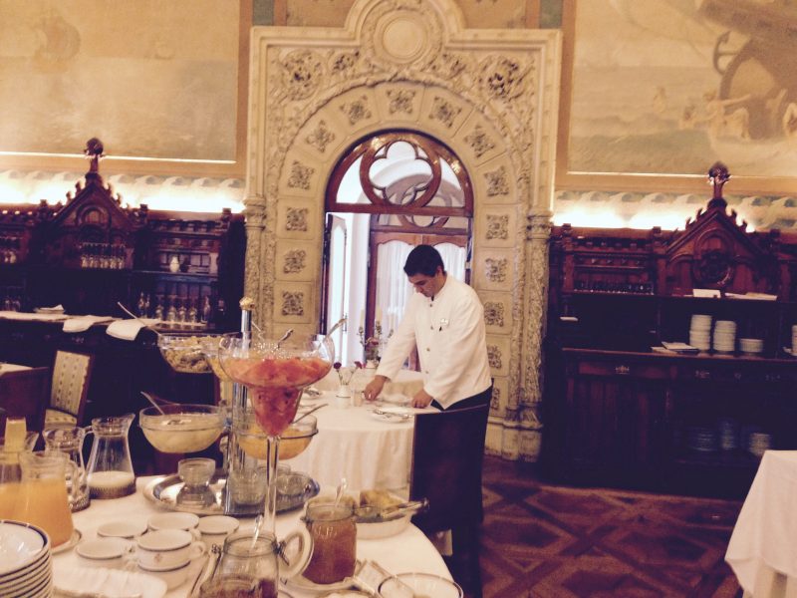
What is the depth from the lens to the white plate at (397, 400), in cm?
345.1
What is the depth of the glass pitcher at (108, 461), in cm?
163.9
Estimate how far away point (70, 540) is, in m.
1.302
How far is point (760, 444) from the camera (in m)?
5.008
